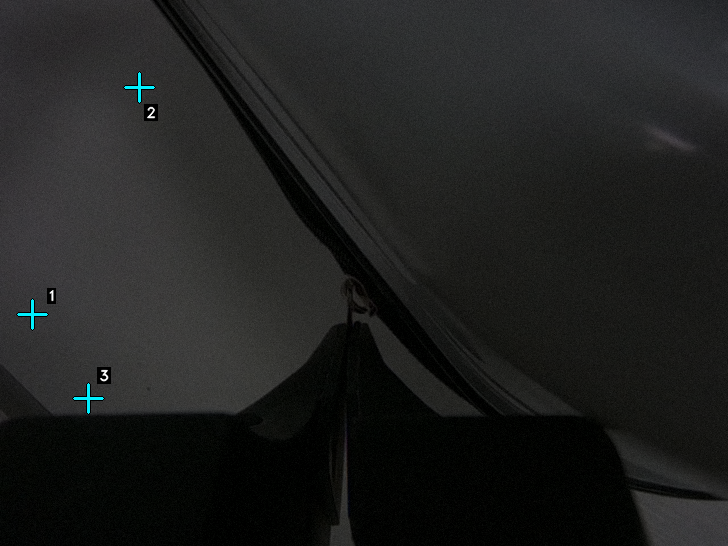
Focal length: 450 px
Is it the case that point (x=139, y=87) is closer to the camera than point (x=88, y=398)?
no

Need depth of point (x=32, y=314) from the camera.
0.334 m

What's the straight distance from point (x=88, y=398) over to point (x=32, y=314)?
0.086 m

